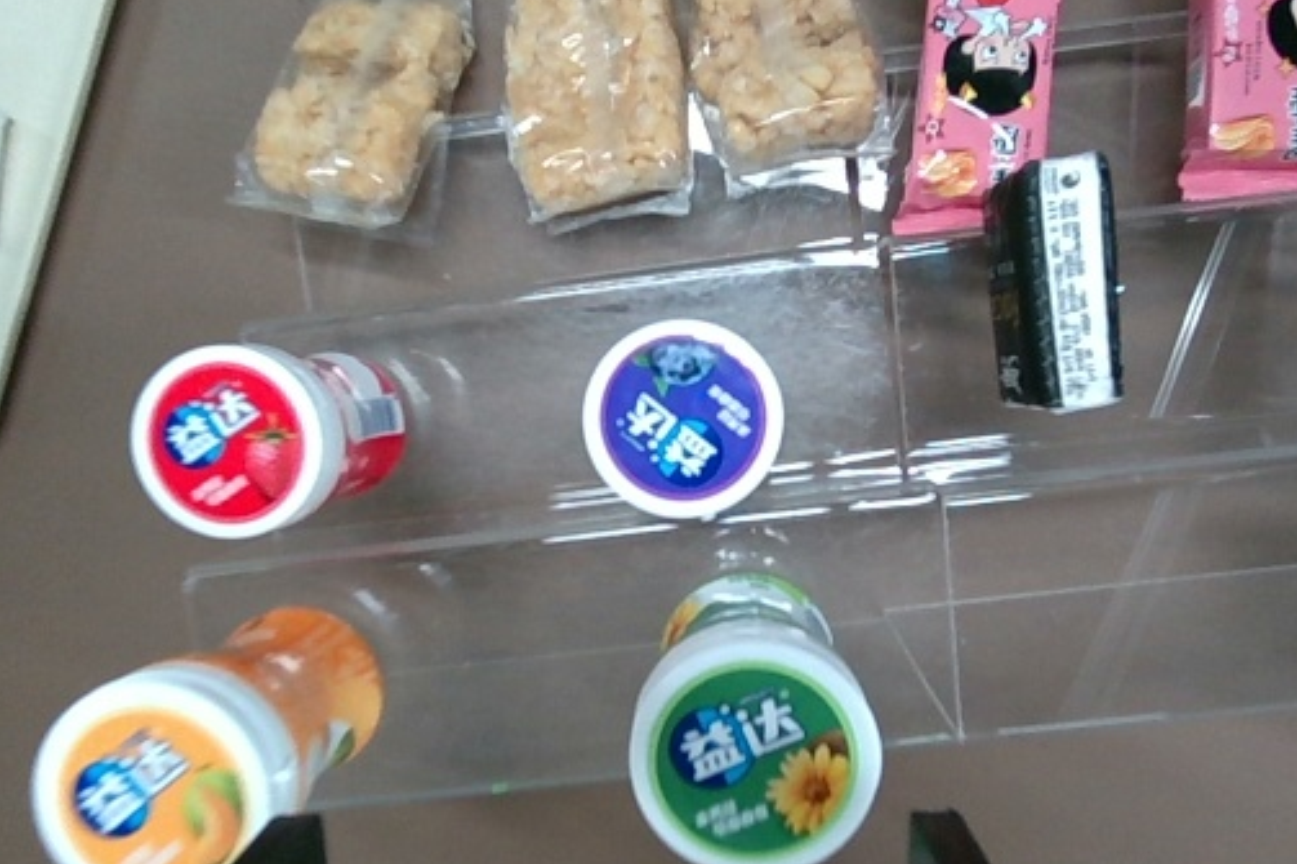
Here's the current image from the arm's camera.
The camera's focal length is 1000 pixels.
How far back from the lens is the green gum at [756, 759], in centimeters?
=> 21.5 centimeters
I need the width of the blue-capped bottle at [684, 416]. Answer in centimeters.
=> 5.3 centimeters
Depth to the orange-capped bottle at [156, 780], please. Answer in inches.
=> 8.6 inches
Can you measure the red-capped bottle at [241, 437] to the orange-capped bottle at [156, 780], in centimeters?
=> 9.6 centimeters
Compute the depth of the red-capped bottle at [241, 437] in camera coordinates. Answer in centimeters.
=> 27.4 centimeters
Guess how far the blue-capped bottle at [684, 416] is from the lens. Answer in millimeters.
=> 269 millimeters
